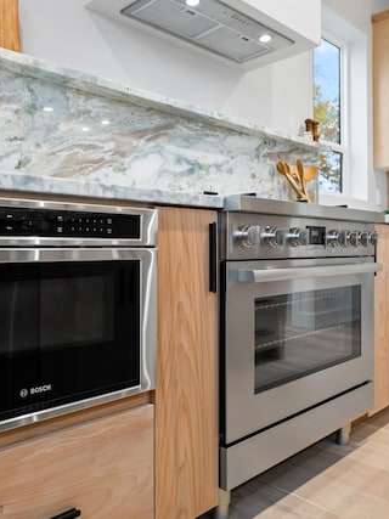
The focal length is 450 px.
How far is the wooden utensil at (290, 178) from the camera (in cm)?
234.6
